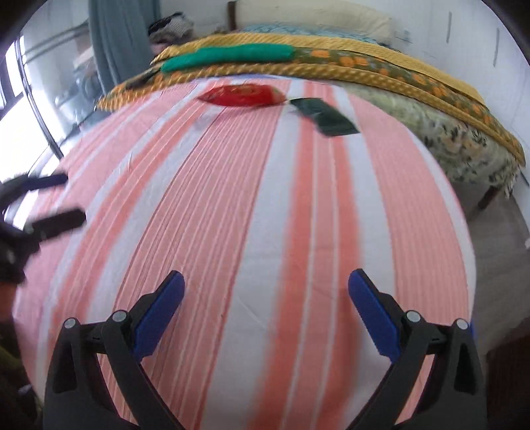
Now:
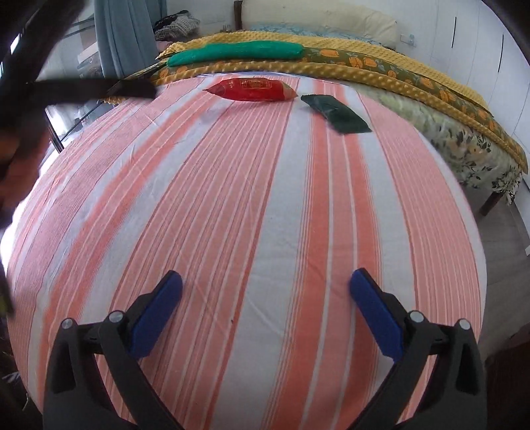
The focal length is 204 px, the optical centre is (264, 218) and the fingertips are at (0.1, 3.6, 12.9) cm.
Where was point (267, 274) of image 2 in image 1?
[253, 273]
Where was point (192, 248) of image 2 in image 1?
[186, 250]
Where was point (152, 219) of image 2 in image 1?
[150, 224]
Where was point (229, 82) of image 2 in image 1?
[220, 90]
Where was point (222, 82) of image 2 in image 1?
[213, 89]
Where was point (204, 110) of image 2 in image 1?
[197, 117]
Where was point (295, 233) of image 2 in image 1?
[280, 234]
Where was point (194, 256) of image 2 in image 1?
[187, 258]
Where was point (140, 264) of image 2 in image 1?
[140, 266]
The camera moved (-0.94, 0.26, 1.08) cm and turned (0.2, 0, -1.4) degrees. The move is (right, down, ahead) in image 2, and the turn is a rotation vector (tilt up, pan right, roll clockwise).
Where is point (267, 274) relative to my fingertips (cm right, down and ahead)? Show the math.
Same point in image 1: (253, 273)
Lens distortion: small
Without the rotation = (253, 273) rotated by (-0.2, 0, 1.4) degrees = (252, 273)
Disparity in x = 252 - 267 = -15 px
Pixels from centre = 252 - 264 = -12 px
Depth = (focal length · move right - pixels from centre · move ahead) / disparity = (204 · (-0.94) - (-12) · 1.08) / (-15) = (-191.76 - (-12.96)) / (-15) = -178.8 / (-15) = 11.9 cm
Right of the camera = (x - centre x) · depth / focal length = (267 - 264) · 11.9 / 204 = 0.2 cm
Down from the camera = (y - centre y) · depth / focal length = (274 - 218) · 11.9 / 204 = 3.3 cm
From the fingertips = (right, down, depth) - fingertips = (0.2, 3.3, 11.9) - (0.1, 3.6, 12.9) = (0.1, -0.3, -1.0) cm
Between the fingers? yes
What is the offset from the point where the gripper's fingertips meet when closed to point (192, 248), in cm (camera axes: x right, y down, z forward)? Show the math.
Same point in image 1: (186, 250)
Lens distortion: small
Without the rotation = (186, 250) rotated by (-0.2, 0, 1.4) degrees = (185, 249)
Disparity in x = 185 - 192 = -7 px, too small to triangulate
Depth by eye ≈ 12.5 cm
Right of the camera ≈ -4.7 cm
Down from the camera ≈ 1.9 cm
From the fingertips = (right, down, depth) - fingertips = (-4.7, 1.9, 12.5) - (0.1, 3.6, 12.9) = (-4.8, -1.7, -0.4) cm
Between the fingers? maybe
